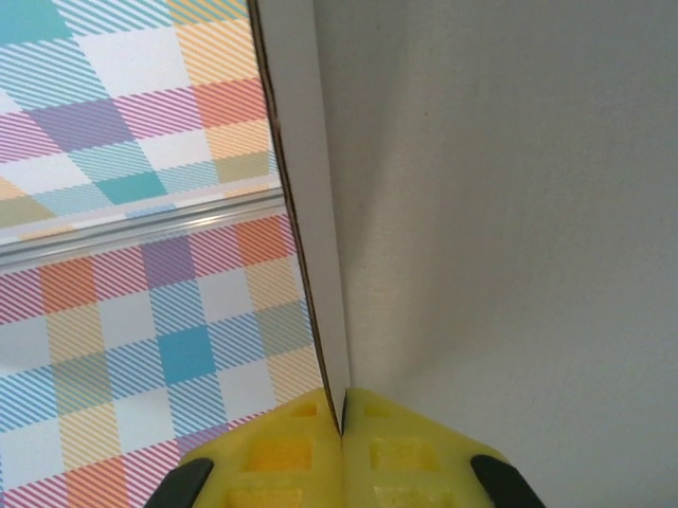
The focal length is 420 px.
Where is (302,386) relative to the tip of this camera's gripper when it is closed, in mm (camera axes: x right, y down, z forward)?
(-58, 201, 653)

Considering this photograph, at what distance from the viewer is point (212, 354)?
2.432 feet

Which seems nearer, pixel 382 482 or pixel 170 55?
pixel 382 482

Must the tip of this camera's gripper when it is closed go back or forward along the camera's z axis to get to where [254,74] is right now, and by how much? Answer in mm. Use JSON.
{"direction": "forward", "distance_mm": 392}

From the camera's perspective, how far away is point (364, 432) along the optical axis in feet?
0.23

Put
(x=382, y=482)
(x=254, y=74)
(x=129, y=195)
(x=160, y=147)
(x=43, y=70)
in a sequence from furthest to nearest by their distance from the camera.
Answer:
(x=129, y=195) → (x=160, y=147) → (x=254, y=74) → (x=43, y=70) → (x=382, y=482)

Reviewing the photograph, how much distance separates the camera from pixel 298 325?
2.541ft

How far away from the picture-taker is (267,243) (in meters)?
0.81

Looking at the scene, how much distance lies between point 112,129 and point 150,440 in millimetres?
501

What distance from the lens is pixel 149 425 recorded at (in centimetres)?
69.6

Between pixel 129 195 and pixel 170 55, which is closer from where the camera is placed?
pixel 170 55

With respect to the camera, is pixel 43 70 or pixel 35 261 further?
pixel 35 261

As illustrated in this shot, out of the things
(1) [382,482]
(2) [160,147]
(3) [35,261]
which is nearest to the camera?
(1) [382,482]

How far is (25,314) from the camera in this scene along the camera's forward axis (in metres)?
0.72

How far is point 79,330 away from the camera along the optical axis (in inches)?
28.42

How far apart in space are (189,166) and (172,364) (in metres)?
0.34

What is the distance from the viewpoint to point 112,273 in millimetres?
755

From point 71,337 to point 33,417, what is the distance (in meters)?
0.14

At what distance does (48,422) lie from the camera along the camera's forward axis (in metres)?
0.68

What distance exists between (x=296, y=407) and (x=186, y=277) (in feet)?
2.43

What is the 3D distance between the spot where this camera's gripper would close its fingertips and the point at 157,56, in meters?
0.44

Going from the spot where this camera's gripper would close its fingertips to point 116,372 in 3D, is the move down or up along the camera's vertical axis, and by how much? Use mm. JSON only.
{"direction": "down", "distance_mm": 166}

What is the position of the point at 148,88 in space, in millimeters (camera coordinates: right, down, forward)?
(-206, -186, 459)

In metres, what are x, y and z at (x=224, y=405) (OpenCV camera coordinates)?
(-0.191, 0.261, 0.720)

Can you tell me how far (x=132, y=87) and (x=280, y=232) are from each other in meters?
0.41

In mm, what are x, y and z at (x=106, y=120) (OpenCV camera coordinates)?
(-270, -161, 490)

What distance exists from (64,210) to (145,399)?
34.0 centimetres
